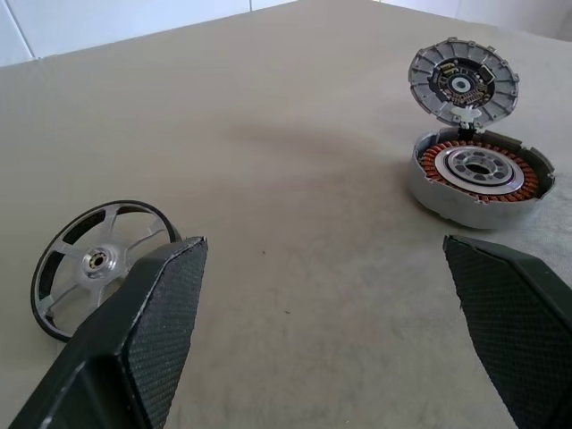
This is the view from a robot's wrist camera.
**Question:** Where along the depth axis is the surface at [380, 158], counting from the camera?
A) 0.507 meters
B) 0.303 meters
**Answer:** B)

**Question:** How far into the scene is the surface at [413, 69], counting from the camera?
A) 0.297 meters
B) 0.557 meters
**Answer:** A)

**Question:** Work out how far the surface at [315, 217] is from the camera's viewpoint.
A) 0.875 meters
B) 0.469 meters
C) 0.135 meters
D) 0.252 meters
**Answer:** D)

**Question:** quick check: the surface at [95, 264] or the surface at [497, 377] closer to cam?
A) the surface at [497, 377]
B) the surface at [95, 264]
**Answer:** A)

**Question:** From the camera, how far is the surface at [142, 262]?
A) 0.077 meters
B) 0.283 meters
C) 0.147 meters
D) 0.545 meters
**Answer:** A)

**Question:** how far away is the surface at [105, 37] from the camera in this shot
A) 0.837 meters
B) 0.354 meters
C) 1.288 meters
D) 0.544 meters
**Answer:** D)

